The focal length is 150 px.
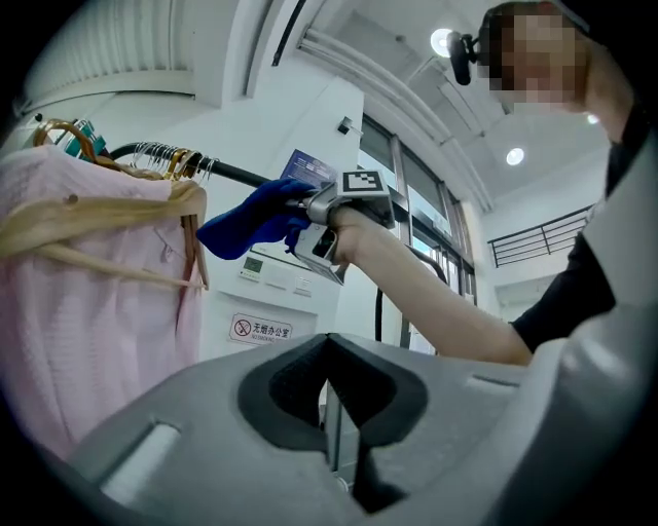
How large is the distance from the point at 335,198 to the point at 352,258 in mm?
77

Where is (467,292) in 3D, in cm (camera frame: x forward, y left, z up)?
(247.9, -277.2, -63.3)

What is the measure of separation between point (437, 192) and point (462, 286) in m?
2.103

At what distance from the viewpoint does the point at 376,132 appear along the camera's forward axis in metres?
2.289

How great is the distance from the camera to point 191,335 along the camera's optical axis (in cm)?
26.0

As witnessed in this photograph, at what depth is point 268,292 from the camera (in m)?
0.583

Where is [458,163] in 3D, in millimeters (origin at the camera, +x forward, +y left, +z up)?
(2607, -2967, 2237)

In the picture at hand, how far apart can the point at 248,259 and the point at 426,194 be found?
3148 mm

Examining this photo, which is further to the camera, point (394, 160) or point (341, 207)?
point (394, 160)

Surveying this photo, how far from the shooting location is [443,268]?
6.316ft

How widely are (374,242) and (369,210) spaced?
2.09 inches

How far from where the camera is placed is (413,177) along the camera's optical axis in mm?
2435

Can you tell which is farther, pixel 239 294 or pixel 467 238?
pixel 467 238

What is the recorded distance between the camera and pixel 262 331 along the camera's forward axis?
0.572 meters

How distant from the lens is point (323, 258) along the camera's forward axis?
183 mm

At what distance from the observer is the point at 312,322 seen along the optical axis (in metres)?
0.661

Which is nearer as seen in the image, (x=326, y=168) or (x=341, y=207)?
(x=341, y=207)
